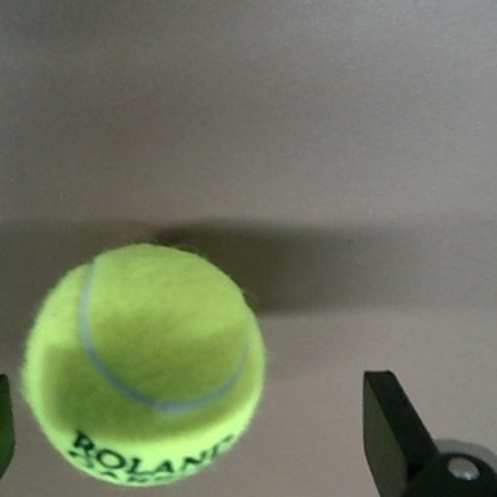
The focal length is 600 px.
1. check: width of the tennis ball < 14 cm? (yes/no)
Yes
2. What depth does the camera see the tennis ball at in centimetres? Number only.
14.3
